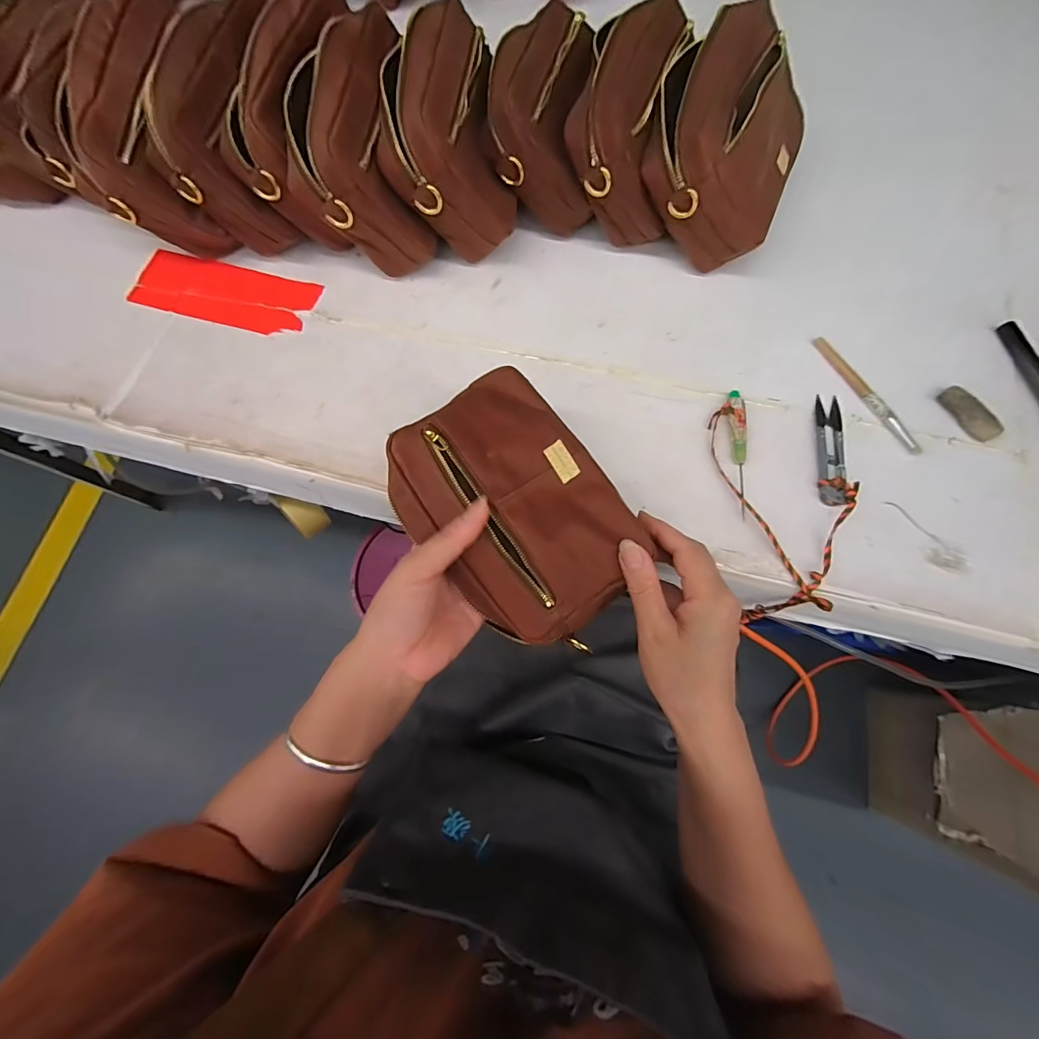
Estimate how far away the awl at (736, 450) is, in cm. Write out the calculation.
Edge pixels: (730, 391), (744, 493)
Physical size parallel to the image plane ≈ 8.6 cm
Size in the image = sqrt((744 - 730)^2 + (493 - 391)^2) = 103 px
Focal length ≈ 440 px
Distance from the camera = focal length * physical size / size in the image = 440 * 8.6 / 103 = 36.7 cm
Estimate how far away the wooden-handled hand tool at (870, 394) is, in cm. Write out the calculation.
Edge pixels: (814, 339), (921, 452)
Physical size parallel to the image plane ≈ 13.5 cm
Size in the image = sqrt((921 - 814)^2 + (452 - 339)^2) = 156 px
Distance from the camera = focal length * physical size / size in the image = 440 * 13.5 / 156 = 38.1 cm
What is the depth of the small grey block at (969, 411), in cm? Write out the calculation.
Edge pixels: (945, 388), (995, 439)
Physical size parallel to the image plane ≈ 6.0 cm
Size in the image = sqrt((995 - 945)^2 + (439 - 388)^2) = 71 px
Distance from the camera = focal length * physical size / size in the image = 440 * 6.0 / 71 = 37.2 cm
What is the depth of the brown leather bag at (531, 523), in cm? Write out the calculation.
Edge pixels: (427, 415), (596, 615)
Physical size parallel to the image plane ≈ 18.2 cm
Size in the image = sqrt((596 - 427)^2 + (615 - 415)^2) = 262 px
Distance from the camera = focal length * physical size / size in the image = 440 * 18.2 / 262 = 30.6 cm
